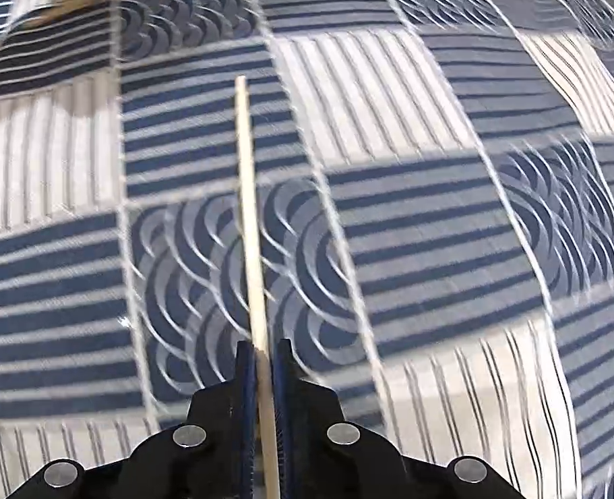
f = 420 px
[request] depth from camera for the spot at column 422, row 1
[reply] 21.0 centimeters
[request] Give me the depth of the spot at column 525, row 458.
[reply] 13.2 centimeters
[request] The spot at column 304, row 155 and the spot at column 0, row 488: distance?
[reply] 18.4 centimeters
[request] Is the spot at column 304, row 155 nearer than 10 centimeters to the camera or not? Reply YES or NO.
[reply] NO
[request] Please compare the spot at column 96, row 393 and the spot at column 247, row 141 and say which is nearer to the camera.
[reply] The spot at column 96, row 393
